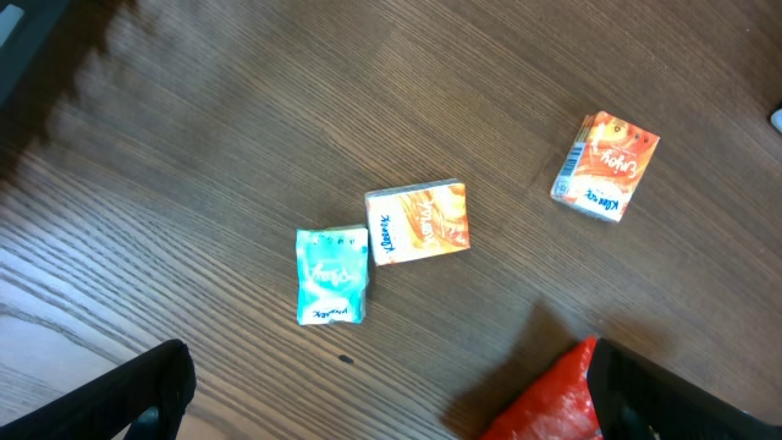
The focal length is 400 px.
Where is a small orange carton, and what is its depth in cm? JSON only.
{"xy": [612, 150], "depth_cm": 29.8}
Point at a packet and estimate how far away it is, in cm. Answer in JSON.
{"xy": [332, 252], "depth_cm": 27.5}
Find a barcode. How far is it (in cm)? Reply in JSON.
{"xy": [574, 157], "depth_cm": 31.0}
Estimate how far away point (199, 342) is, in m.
0.31
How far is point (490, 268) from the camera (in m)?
0.33
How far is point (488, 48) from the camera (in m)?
0.30
